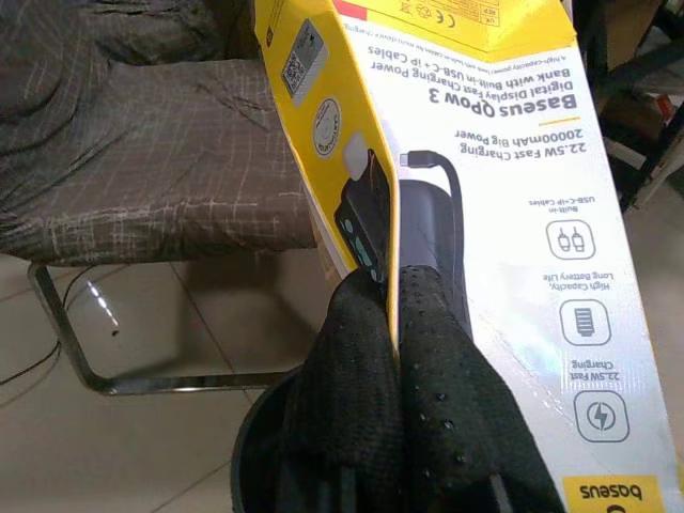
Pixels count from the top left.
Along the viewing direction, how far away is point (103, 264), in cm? 50.6
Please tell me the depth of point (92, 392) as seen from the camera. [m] 0.765
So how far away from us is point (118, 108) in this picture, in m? 0.617
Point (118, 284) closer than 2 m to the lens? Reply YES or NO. YES
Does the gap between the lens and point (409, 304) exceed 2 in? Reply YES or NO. YES
